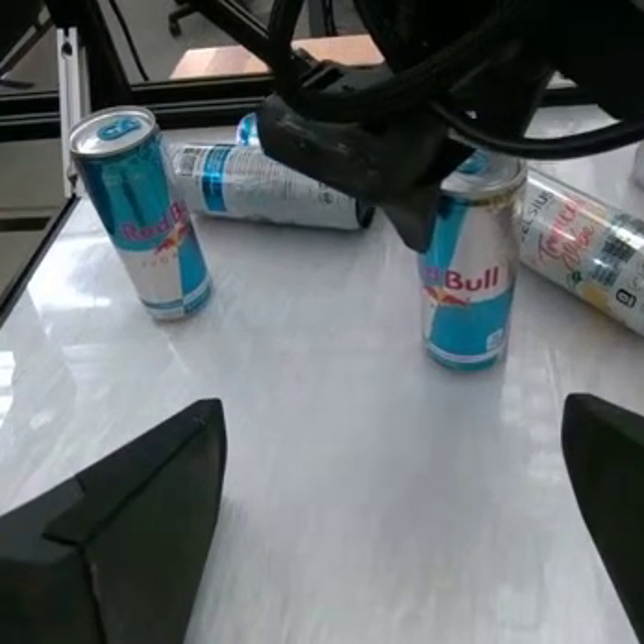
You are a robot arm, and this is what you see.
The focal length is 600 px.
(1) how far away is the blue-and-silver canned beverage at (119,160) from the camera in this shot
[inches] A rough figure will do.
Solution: Approx. 13 inches
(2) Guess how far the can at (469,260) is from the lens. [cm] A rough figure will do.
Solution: Approx. 29 centimetres
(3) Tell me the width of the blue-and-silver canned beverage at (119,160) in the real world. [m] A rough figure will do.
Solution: Approx. 0.05 metres
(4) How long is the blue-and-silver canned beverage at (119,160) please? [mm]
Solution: Approx. 137 millimetres
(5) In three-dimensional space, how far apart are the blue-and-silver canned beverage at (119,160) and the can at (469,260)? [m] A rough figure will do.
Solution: Approx. 0.20 metres
